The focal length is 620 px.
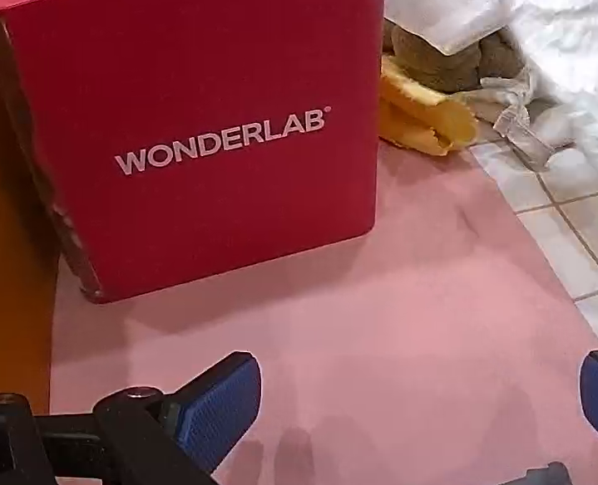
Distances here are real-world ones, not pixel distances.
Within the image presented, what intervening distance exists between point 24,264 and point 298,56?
0.377ft

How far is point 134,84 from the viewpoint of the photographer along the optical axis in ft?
0.545

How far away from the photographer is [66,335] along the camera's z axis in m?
0.212

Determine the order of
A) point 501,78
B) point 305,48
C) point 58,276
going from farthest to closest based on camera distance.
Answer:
point 501,78
point 58,276
point 305,48

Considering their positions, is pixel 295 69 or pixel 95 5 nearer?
pixel 95 5

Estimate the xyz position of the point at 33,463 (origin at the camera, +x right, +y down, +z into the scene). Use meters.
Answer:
(-0.039, 0.031, 0.078)

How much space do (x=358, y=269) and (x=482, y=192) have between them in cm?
6.9

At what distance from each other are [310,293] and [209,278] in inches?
1.51

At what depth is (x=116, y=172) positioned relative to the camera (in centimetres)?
18.4

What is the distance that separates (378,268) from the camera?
0.227 meters

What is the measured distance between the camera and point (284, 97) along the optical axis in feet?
0.606

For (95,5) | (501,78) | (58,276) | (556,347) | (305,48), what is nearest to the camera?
(95,5)

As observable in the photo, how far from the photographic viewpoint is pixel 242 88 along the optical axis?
0.584 ft

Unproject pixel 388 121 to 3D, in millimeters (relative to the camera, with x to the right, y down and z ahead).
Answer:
(39, -54, 270)

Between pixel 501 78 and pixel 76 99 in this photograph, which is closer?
pixel 76 99

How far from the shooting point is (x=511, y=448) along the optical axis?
172mm

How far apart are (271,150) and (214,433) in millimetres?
104

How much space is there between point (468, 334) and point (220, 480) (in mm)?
95

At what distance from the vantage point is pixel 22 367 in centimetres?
18.0

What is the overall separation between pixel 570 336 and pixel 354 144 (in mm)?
100

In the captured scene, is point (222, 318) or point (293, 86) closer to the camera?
point (293, 86)

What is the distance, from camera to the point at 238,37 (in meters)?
0.166

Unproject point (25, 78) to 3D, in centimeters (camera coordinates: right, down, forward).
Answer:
(-7.6, -4.3, 15.3)
